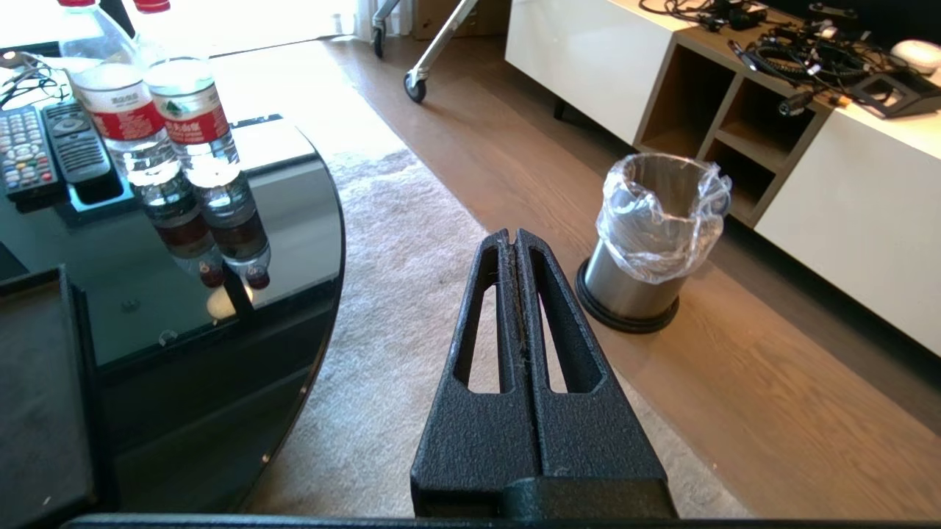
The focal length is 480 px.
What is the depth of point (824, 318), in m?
1.079
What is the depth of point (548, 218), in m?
1.258
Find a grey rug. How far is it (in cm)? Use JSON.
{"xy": [338, 472], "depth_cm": 78.9}
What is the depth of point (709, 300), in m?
1.095
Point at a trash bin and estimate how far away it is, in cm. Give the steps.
Position in the image: (619, 292)
Endpoints: (626, 330), (678, 157)
Size in pixels = sqrt((678 - 626)^2 + (330 - 157)^2) = 181 px
Real size ≈ 36.3 cm
Distance from the camera = focal length * real size / size in pixels = 480 * 36.3 / 181 = 96.3 cm
